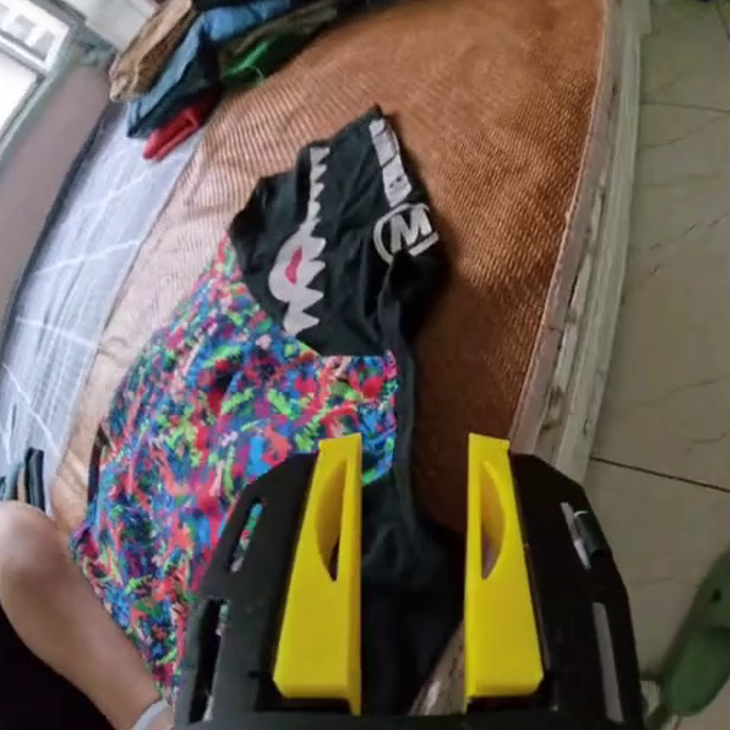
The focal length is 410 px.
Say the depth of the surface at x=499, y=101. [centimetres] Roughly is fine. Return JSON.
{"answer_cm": 40}
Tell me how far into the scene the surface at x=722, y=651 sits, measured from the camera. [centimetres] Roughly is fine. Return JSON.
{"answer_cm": 42}
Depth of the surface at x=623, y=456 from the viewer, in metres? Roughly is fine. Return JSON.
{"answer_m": 0.73}
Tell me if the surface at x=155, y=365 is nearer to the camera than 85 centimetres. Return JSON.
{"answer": true}
